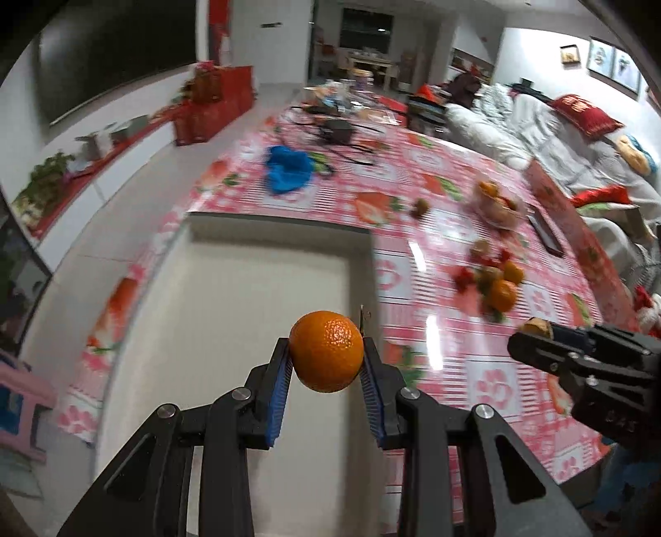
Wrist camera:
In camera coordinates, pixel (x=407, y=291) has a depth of 0.254 meters.
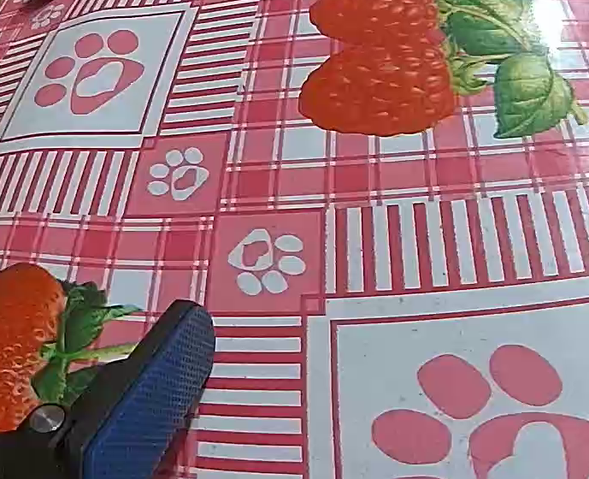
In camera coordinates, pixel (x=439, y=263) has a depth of 0.119 meters.
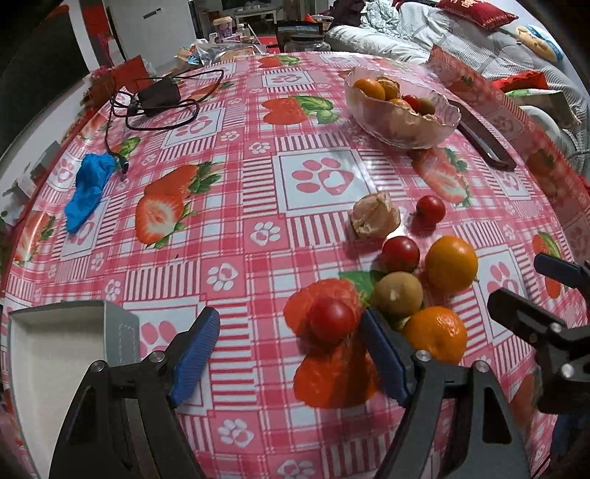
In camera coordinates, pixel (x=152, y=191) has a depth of 0.174 meters.
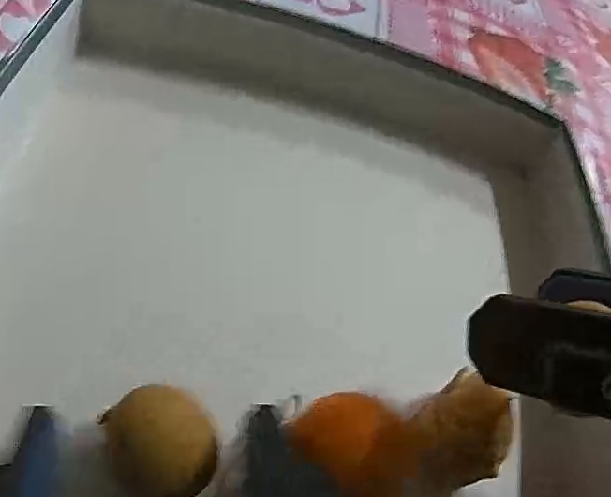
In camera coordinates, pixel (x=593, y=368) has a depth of 0.089 meters.
